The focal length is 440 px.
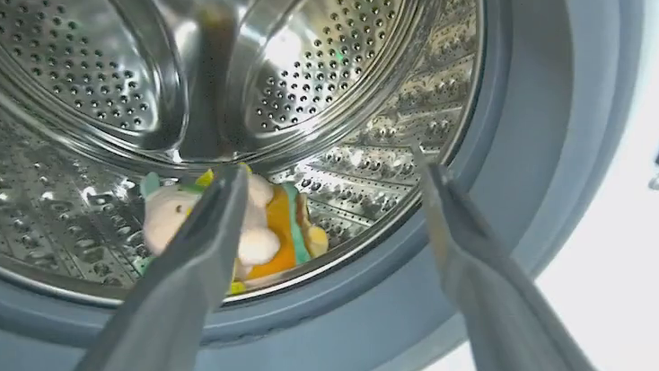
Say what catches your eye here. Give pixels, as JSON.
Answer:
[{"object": "steel drum", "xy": [41, 20]}, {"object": "toy", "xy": [276, 240]}]

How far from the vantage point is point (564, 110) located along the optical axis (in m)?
0.166

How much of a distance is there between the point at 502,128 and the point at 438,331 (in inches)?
4.44

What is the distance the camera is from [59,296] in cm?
26.8

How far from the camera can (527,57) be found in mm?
188

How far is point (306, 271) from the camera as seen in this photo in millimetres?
319

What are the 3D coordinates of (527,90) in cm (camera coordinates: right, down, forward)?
(9.0, -4.3, 19.4)

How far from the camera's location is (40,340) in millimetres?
243

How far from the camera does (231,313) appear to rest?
0.302 m

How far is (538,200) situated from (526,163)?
0.019m

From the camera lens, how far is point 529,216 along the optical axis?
0.654 feet

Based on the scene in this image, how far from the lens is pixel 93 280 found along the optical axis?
29.5 centimetres

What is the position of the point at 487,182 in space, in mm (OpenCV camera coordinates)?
(85, -1, 234)
